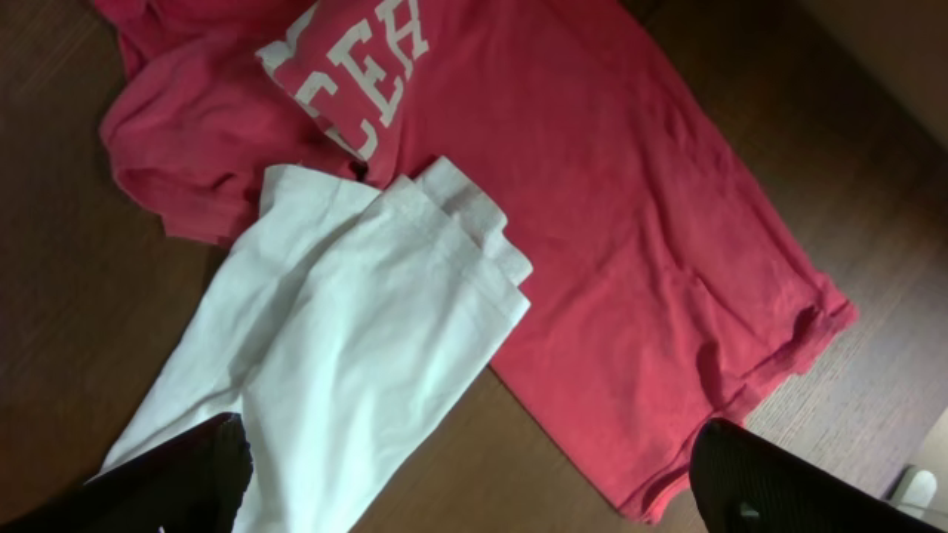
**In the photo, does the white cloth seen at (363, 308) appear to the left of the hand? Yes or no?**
yes

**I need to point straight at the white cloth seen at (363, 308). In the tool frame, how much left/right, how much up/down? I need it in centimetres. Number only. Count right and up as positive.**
-6.8, -8.0

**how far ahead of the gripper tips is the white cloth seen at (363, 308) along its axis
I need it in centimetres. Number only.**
19.2

